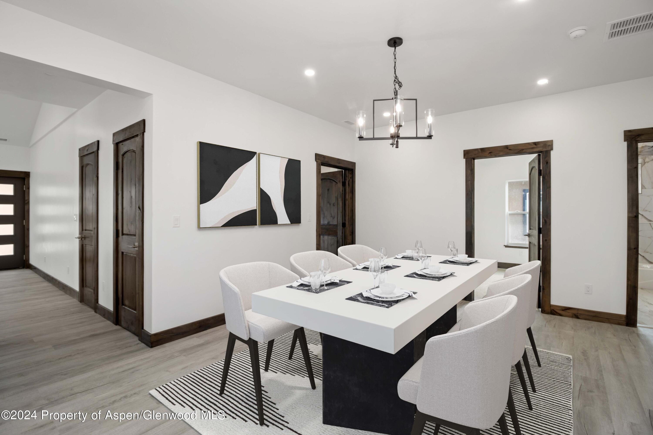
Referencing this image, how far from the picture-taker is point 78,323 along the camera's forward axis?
3523 mm

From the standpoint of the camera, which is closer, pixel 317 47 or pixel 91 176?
pixel 317 47

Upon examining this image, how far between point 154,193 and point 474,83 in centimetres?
340

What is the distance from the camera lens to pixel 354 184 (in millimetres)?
5406

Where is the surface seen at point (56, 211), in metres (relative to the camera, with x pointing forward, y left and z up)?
(5.27, 4.36, 0.10)

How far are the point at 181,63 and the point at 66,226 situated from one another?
11.6 ft

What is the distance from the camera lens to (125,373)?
2408mm

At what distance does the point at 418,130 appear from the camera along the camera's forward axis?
15.6 feet

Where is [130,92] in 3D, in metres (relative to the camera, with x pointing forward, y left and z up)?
(2.86, 1.72, 1.10)

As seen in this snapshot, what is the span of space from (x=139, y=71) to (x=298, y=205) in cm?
226

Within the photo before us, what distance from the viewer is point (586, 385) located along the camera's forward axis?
2.24m

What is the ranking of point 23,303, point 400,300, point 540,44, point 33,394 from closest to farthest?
point 400,300
point 33,394
point 540,44
point 23,303

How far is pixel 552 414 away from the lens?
1.90 meters

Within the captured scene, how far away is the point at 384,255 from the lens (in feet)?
7.89

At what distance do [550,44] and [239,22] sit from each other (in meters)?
2.49

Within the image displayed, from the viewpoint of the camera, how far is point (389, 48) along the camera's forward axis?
2.75 meters

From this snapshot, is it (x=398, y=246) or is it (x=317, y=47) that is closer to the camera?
(x=317, y=47)

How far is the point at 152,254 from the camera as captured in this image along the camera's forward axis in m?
2.88

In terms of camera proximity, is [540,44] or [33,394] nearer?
[33,394]

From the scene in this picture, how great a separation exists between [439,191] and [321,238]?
2.20 metres

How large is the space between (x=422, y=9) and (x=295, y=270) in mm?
2136

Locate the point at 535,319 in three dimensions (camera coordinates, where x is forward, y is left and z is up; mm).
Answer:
(3766, -2413, -1176)

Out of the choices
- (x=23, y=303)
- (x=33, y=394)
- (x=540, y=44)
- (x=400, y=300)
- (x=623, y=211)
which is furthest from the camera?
(x=23, y=303)
